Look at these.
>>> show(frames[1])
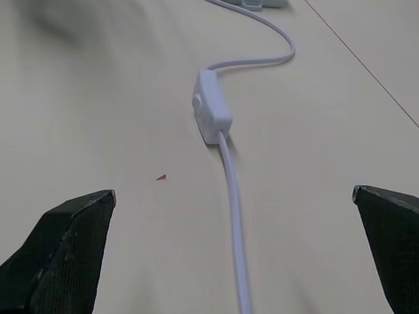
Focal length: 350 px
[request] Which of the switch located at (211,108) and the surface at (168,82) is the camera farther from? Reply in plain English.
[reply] My answer is the surface at (168,82).
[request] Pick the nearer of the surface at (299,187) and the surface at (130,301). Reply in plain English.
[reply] That's the surface at (130,301).
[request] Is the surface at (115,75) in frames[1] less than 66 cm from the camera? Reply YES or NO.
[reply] YES
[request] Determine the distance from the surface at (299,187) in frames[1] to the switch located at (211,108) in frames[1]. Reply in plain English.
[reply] Around 8 cm.
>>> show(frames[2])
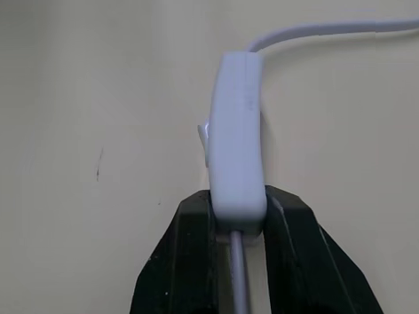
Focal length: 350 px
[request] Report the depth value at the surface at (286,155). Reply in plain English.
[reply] The depth is 12 cm.
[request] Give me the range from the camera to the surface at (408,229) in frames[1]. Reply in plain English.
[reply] The surface at (408,229) in frames[1] sits about 8 cm away.
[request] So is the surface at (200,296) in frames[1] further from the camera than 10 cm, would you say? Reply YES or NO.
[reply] YES
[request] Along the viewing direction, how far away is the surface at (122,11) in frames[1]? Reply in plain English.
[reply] 34 cm or so.
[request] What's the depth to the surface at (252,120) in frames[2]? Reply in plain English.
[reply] The depth is 10 cm.
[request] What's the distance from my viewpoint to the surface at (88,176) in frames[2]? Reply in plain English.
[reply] Close to 11 cm.
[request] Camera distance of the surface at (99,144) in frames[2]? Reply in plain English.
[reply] Close to 12 cm.
